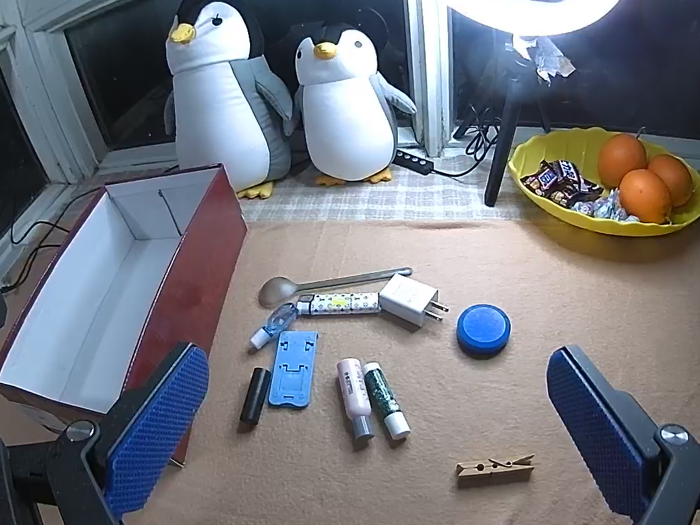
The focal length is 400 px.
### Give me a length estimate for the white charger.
About 0.064 m

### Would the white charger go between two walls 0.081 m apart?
Yes

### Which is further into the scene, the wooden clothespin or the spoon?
The spoon

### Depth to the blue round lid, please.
About 0.353 m

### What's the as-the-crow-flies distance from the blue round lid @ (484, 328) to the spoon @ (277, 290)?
About 0.219 m

